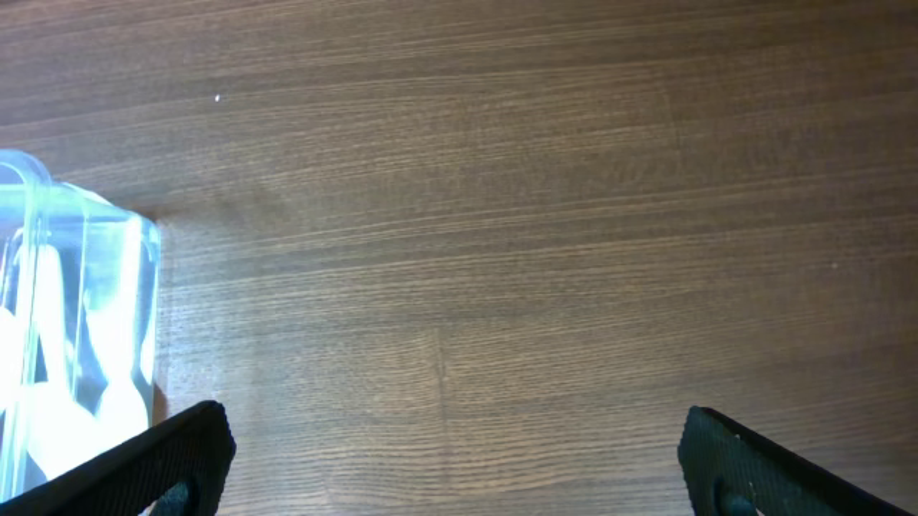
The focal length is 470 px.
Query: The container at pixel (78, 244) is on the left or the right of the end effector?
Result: left
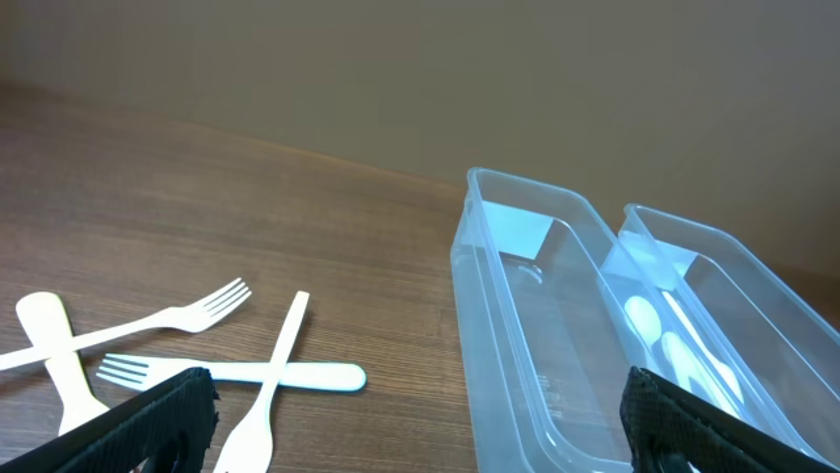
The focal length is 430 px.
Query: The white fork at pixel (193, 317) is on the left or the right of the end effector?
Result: left
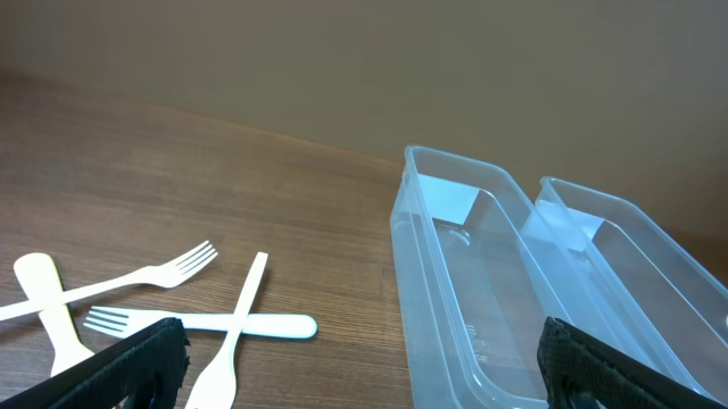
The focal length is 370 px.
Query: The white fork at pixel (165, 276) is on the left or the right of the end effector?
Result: left
